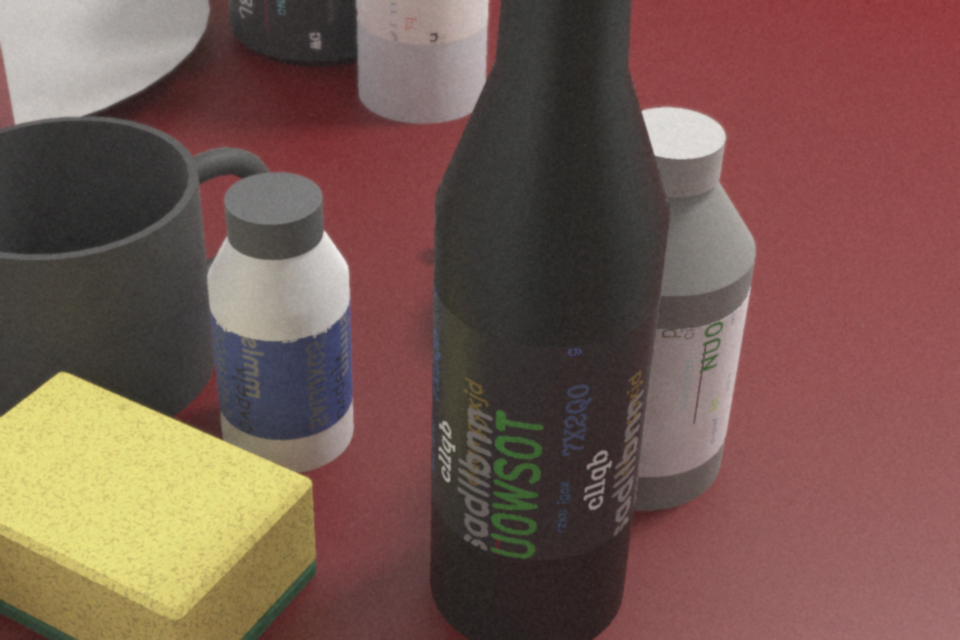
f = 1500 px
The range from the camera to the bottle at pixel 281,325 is 464 millimeters.
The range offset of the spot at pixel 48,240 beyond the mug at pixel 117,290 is 79 millimeters.
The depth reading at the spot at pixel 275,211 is 456 millimeters.
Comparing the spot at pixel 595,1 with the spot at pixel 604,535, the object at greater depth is the spot at pixel 604,535.
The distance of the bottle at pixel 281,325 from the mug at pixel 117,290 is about 57 millimeters.
